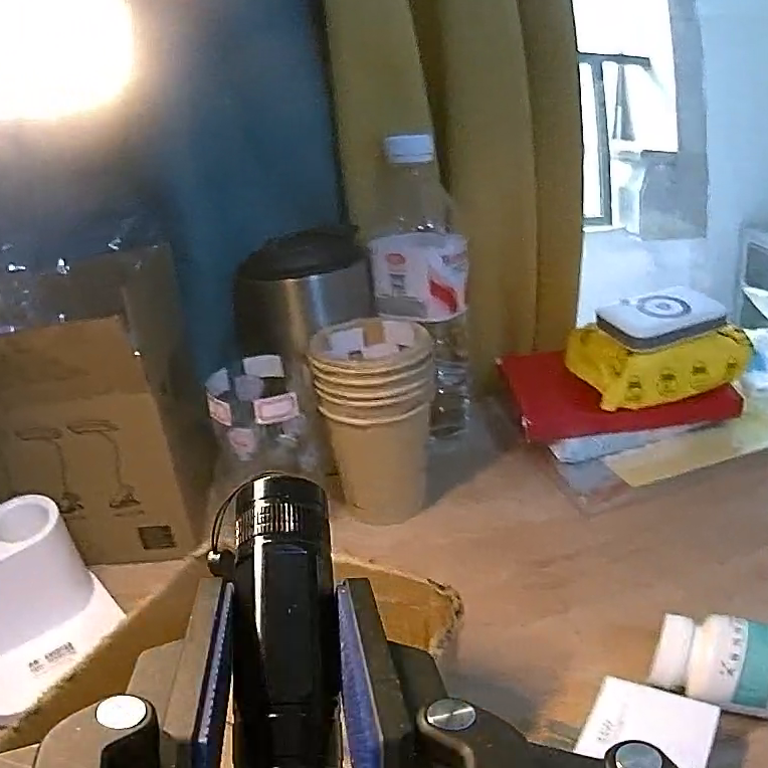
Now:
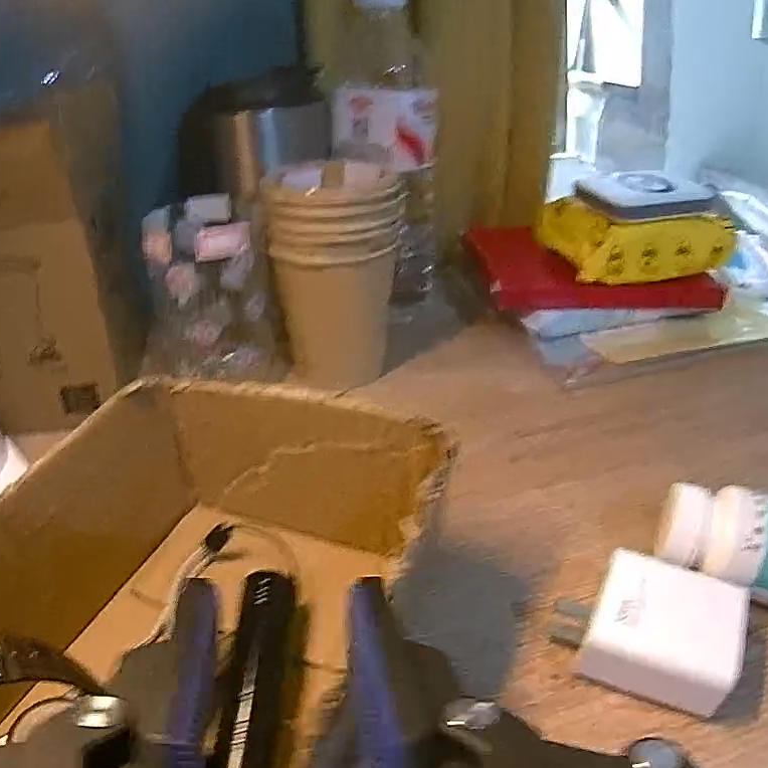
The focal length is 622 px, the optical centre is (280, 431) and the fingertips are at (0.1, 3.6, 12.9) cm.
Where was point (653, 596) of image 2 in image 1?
[632, 718]
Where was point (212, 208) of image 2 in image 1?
[267, 367]
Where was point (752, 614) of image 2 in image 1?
[730, 726]
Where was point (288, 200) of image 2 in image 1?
[332, 368]
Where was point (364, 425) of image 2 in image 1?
[392, 583]
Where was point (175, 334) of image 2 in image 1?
[239, 479]
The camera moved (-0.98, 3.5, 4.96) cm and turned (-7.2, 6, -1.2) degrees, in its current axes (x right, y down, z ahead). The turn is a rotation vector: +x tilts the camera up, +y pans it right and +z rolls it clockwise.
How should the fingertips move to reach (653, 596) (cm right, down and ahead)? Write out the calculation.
Same point in image 1: (632, 718)
Lens distortion: too large to triangulate
Depth ≈ 17.9 cm
Right of the camera ≈ 12.7 cm
Down from the camera ≈ 5.6 cm
Offset = (right, down, depth) - fingertips = (12.7, 5.6, 17.9) - (0.1, 3.6, 12.9) = (12.6, 2.0, 5.0) cm
Would closing now pinch that exact spot? no
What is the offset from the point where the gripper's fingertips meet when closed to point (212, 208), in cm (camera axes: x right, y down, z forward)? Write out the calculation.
Same point in image 1: (267, 367)
Lens distortion: too large to triangulate
Depth ≈ 32.9 cm
Right of the camera ≈ -3.8 cm
Down from the camera ≈ -12.4 cm
Offset = (right, down, depth) - fingertips = (-3.8, -12.4, 32.9) - (0.1, 3.6, 12.9) = (-3.9, -16.0, 20.0) cm
Would closing now pinch that exact spot? no
